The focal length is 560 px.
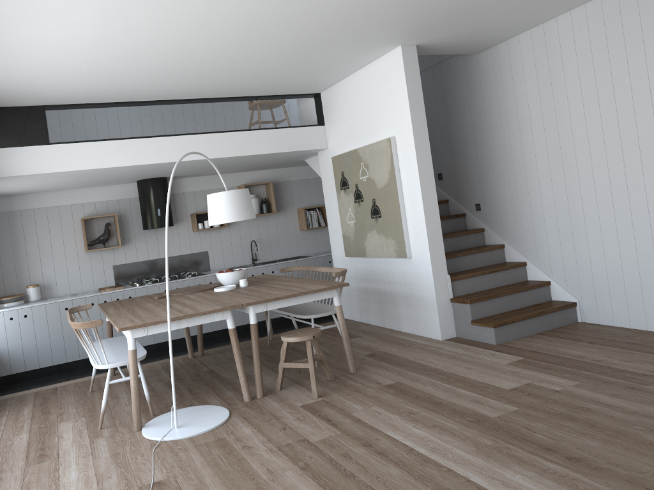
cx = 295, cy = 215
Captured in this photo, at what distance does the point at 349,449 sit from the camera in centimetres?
321

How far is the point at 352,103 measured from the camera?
20.7 feet

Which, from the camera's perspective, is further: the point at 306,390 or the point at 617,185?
the point at 617,185

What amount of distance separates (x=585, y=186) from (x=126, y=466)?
14.5 feet

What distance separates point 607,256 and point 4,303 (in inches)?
261

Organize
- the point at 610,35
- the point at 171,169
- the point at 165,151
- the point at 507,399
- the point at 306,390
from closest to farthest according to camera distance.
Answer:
the point at 507,399 < the point at 306,390 < the point at 610,35 < the point at 165,151 < the point at 171,169

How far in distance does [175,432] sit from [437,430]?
1.74 metres

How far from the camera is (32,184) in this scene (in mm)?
6457

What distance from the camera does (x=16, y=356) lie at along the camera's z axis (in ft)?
22.0

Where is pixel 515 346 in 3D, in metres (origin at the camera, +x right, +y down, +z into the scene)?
(1.89, 1.13, 4.82)

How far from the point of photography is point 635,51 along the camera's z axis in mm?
4541

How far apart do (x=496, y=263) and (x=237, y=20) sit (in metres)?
3.77

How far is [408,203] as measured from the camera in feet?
18.3

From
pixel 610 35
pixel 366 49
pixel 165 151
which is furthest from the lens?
pixel 165 151

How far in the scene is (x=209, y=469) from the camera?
320 cm

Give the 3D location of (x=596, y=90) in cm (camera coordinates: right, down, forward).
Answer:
(262, -108, 490)

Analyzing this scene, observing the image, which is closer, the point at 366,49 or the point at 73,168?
the point at 366,49

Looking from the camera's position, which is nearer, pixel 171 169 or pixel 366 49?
pixel 366 49

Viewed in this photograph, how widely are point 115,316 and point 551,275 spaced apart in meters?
4.13

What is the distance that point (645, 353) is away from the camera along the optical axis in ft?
13.7

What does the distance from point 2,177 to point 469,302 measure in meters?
4.67

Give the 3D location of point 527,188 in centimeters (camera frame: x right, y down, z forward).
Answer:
(237, -27, 573)

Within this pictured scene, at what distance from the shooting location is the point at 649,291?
4687 mm
